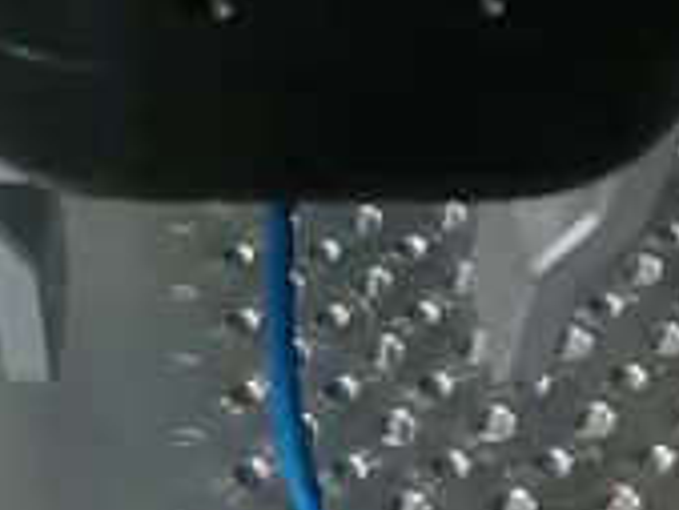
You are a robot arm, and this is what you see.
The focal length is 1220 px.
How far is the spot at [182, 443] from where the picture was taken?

9.8in

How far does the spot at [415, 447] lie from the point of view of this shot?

9.9in

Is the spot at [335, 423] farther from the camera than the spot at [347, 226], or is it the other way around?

The spot at [347, 226]

